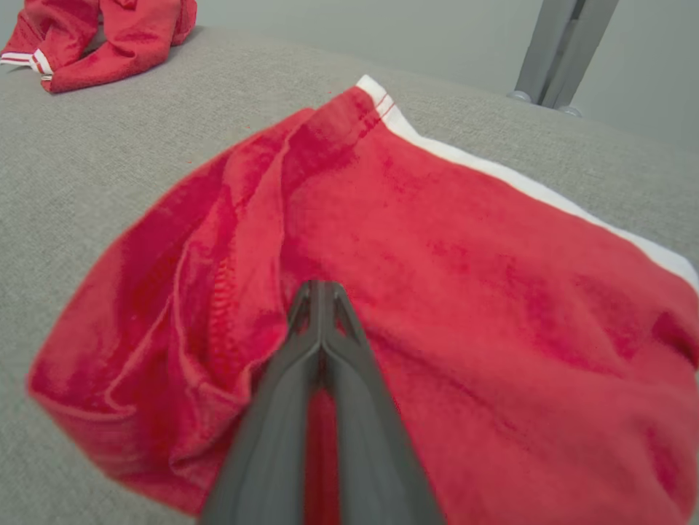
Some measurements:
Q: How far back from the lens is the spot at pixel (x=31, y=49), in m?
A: 0.342
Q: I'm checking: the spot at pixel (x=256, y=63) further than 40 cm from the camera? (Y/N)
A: N
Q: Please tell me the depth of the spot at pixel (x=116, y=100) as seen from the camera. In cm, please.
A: 27.2
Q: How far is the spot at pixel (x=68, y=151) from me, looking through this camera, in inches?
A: 9.0
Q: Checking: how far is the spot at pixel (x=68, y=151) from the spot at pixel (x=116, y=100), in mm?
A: 70
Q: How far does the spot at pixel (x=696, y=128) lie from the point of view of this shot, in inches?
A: 18.2
